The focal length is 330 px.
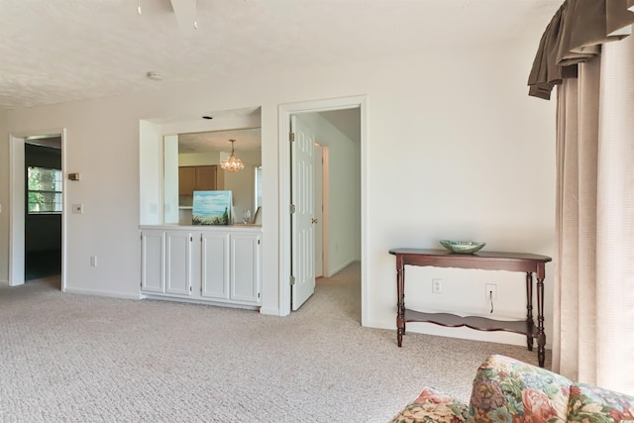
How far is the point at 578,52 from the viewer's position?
4.68 feet

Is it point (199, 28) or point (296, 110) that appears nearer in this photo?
point (199, 28)

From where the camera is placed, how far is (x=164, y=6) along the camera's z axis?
217 cm

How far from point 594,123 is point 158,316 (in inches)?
142

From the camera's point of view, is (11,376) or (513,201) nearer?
(11,376)

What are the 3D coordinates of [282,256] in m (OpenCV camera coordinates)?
(-0.34, 0.44, 3.25)

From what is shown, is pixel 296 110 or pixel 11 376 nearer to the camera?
pixel 11 376

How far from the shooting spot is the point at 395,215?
9.48ft

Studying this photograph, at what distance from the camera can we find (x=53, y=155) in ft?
17.7

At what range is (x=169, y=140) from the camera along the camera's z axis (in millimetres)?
4156

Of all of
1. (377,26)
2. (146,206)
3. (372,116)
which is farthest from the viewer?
(146,206)

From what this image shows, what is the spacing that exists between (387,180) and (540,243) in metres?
1.27

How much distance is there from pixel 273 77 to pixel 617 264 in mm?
2976

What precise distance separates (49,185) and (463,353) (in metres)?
6.37

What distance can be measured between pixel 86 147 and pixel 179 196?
1.23 m

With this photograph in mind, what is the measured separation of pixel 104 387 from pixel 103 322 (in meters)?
1.34

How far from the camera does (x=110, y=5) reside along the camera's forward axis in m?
2.14

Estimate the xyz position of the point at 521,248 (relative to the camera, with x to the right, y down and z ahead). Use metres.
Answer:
(1.61, 0.29, 2.56)

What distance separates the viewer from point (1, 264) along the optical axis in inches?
179

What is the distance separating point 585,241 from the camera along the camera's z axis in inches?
58.7

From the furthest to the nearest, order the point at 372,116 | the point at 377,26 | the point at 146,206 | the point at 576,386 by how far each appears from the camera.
the point at 146,206 → the point at 372,116 → the point at 377,26 → the point at 576,386

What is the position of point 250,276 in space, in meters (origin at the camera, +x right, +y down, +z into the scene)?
(-0.69, 0.67, 3.37)

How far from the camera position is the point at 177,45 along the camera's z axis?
268cm
